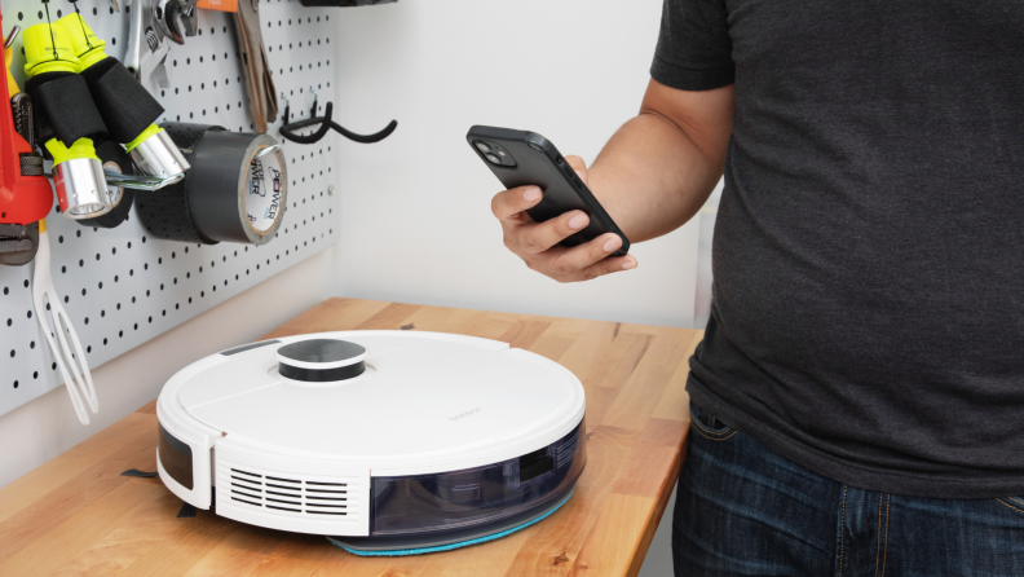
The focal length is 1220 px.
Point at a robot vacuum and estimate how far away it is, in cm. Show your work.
Pixel: (374, 436)
Edge pixels: (160, 432), (583, 444)
Size in the image = √((583 − 160)² + (444 − 432)²) = 423 px
True size ≈ 31.3 cm
Depth = focal length × true size / size in the image = 1220 × 31.3 / 423 = 90.3 cm
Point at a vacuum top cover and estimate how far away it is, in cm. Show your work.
Pixel: (382, 397)
Edge pixels: (164, 390), (583, 401)
Size in the image = √((583 − 164)² + (401 − 390)²) = 419 px
True size ≈ 32.8 cm
Depth = focal length × true size / size in the image = 1220 × 32.8 / 419 = 95.5 cm
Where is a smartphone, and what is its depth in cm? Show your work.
Pixel: (546, 175)
Edge pixels: (476, 126), (629, 250)
Size in the image = √((629 − 476)² + (250 − 126)²) = 197 px
True size ≈ 15.0 cm
Depth = focal length × true size / size in the image = 1220 × 15.0 / 197 = 92.9 cm
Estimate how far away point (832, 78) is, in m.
0.963
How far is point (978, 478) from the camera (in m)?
0.932
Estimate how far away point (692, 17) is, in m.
1.073
